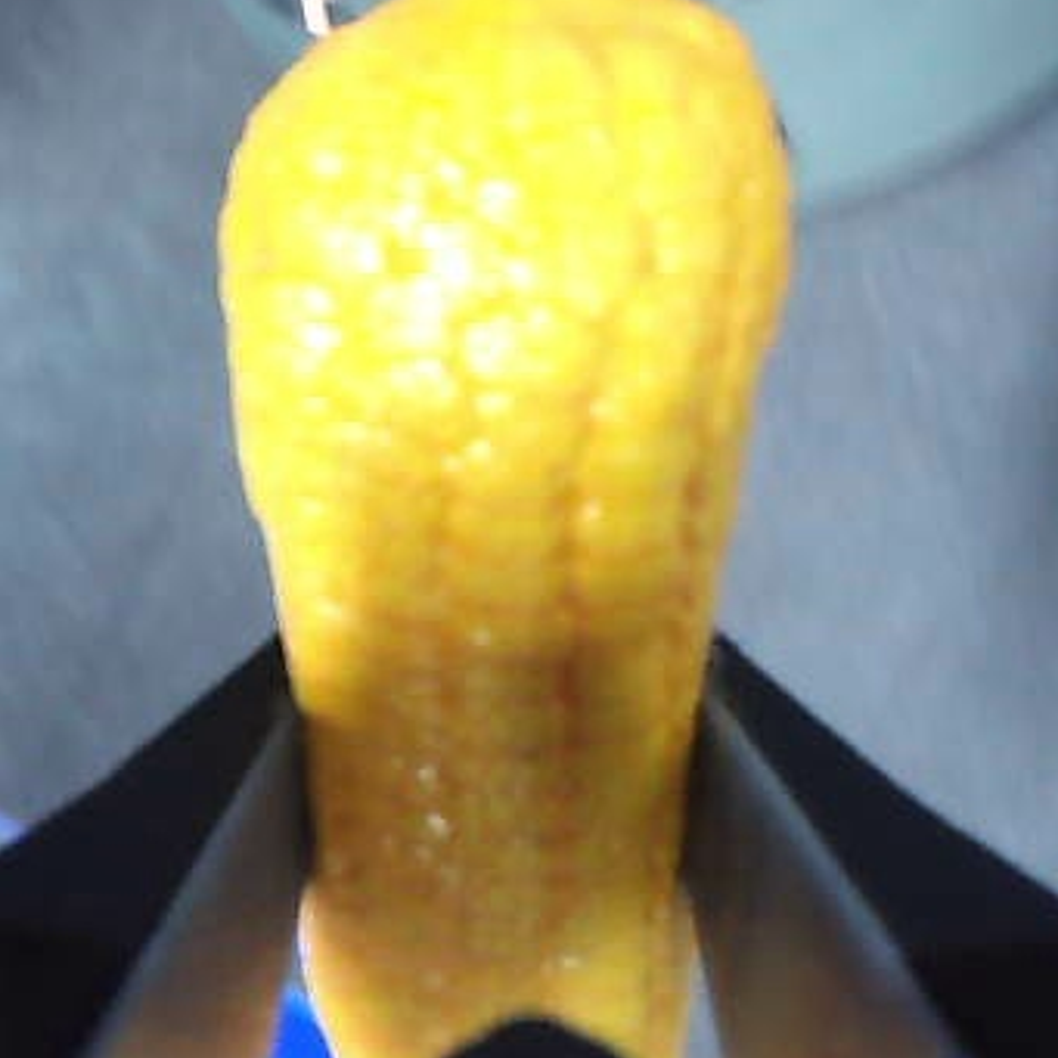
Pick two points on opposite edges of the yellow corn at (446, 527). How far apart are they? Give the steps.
True span ~ 3.5 cm
Endpoints: (265, 532), (727, 521)
Span in pixels = sqrt((727 - 265)**2 + (532 - 521)**2) = 462 px
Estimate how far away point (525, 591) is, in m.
0.100
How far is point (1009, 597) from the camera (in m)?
0.323
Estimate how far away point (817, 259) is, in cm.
34.5
